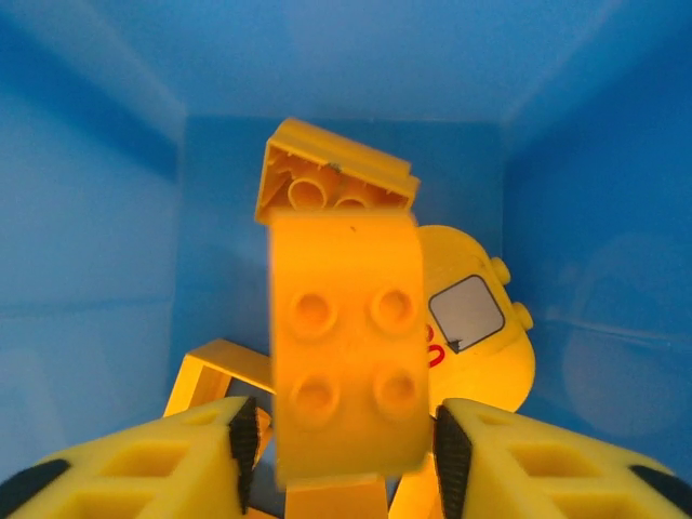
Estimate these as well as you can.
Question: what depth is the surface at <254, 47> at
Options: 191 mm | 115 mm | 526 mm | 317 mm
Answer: 115 mm

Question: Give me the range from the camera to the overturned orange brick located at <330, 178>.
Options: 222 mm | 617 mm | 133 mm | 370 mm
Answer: 133 mm

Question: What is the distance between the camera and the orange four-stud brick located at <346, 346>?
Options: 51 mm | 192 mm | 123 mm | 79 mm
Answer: 79 mm

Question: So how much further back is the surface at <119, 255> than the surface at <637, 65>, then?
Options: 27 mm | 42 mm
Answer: 42 mm

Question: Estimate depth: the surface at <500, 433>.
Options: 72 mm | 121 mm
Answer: 72 mm

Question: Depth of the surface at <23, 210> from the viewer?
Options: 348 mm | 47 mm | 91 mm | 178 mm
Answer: 91 mm

